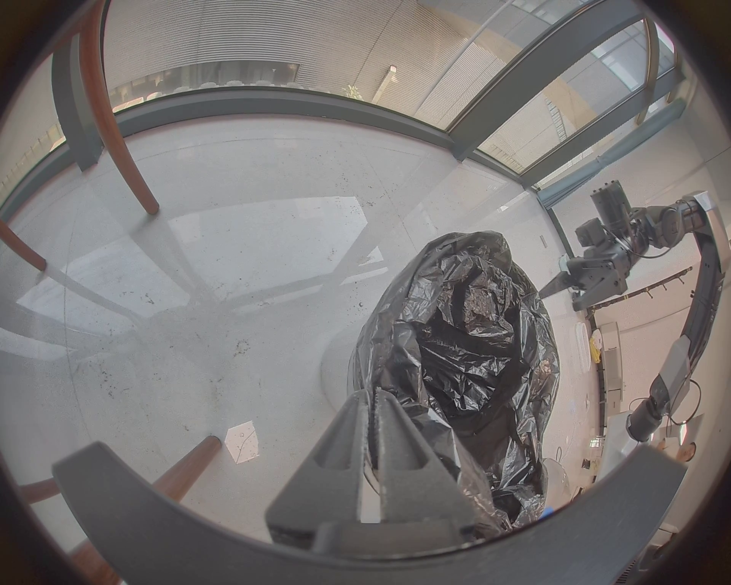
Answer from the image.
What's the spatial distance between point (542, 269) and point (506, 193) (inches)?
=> 24 in
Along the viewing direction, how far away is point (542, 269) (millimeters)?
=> 1076 mm
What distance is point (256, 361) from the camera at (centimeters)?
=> 28 cm
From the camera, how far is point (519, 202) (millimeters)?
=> 1257 mm
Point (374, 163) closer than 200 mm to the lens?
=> no
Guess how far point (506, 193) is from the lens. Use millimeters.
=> 1156 mm
